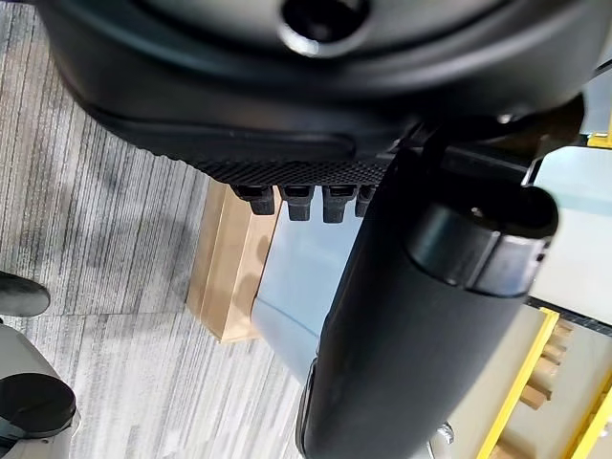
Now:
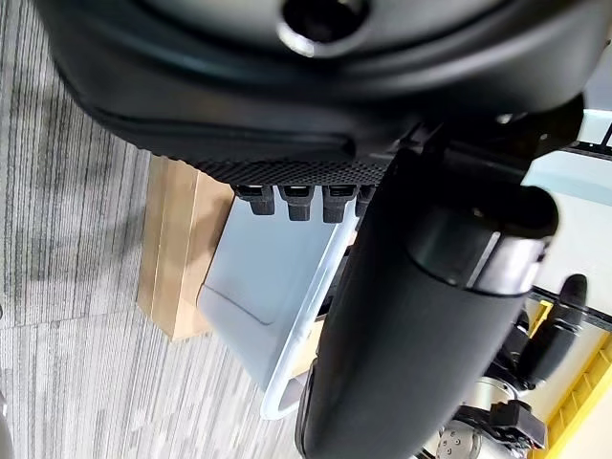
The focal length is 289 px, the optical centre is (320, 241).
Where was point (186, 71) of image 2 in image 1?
on the gripper
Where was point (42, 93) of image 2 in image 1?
hidden
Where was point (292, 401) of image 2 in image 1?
hidden
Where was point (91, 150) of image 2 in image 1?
hidden
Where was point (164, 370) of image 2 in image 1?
[204, 387]
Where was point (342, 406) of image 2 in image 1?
on the gripper
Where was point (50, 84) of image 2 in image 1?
hidden
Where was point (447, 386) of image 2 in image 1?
on the gripper
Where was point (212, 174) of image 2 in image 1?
on the gripper
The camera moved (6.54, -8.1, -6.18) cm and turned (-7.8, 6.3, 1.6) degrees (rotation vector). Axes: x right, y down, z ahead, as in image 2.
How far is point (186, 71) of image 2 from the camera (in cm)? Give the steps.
Match in image 1: it moves with the camera, so can't triangulate
Estimated depth ≈ 4.2 cm
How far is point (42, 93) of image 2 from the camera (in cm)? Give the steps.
Match in image 1: hidden, so can't triangulate
Estimated depth ≈ 44.3 cm
